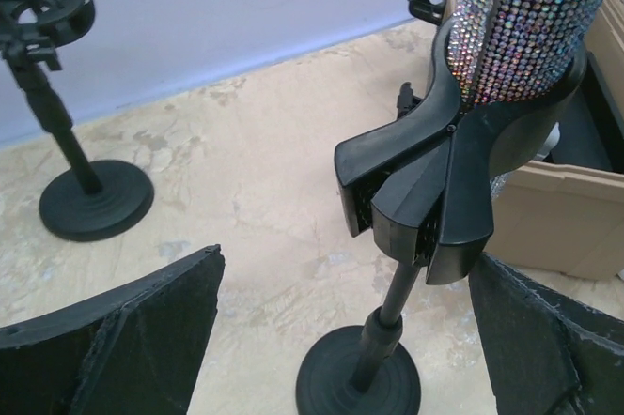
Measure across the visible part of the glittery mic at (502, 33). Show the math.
Actual span ≈ 3.5 cm
Edge pixels: (455, 24), (574, 48)
Span in pixels = √((574 − 455)² + (48 − 24)²) = 121 px
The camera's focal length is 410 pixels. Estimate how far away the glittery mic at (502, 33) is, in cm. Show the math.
Depth = focal length × actual span ÷ span in pixels = 410 × 3.5 ÷ 121 = 11.9 cm
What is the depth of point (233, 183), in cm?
49.2
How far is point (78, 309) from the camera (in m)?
0.087
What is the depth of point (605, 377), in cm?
6.6
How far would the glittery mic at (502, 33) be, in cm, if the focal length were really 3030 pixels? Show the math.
Depth = focal length × actual span ÷ span in pixels = 3030 × 3.5 ÷ 121 = 87.6 cm
